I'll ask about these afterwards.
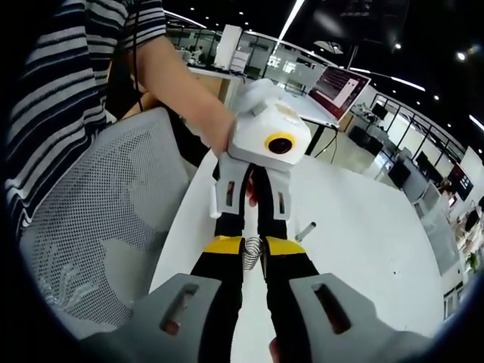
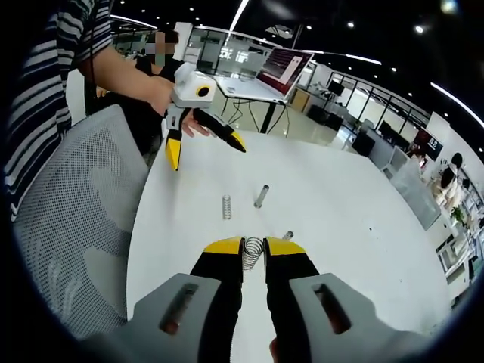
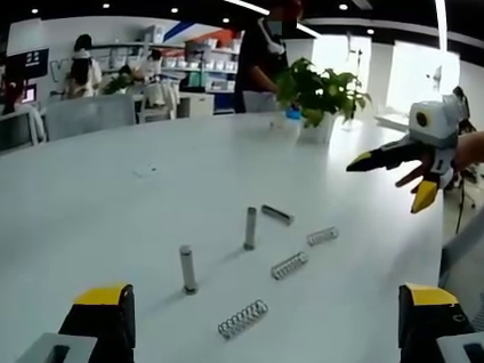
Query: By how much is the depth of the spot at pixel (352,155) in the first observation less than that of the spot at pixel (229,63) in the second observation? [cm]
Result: 110.5cm.
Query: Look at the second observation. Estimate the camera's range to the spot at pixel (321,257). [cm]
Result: 28.6cm.
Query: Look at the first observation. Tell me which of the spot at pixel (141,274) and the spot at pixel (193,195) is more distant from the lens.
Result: The spot at pixel (193,195).
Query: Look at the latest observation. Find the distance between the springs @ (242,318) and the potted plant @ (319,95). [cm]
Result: 80.6cm.
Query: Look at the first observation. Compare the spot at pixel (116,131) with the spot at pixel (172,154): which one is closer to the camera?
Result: The spot at pixel (116,131).
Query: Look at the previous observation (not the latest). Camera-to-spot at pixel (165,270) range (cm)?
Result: 18.7cm.
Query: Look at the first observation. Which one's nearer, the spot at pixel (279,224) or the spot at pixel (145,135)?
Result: The spot at pixel (279,224).
